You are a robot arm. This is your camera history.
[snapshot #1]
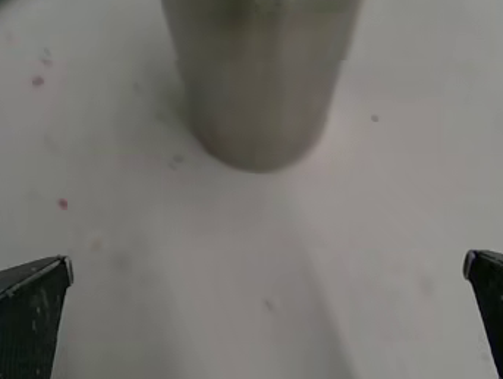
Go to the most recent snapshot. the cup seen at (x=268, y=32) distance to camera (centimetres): 16
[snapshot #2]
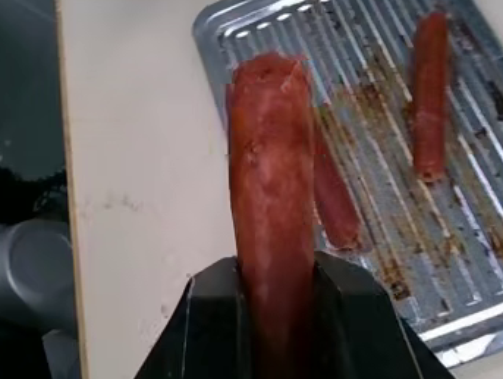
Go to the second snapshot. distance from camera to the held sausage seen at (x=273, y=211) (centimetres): 9
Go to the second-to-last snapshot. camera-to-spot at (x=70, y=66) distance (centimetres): 24
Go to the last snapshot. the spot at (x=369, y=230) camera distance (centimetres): 25
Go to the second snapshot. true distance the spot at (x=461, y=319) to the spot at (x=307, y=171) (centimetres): 16
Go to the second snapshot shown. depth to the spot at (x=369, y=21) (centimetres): 29
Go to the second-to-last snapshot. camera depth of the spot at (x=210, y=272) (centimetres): 19
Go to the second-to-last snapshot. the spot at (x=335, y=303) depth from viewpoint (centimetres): 19
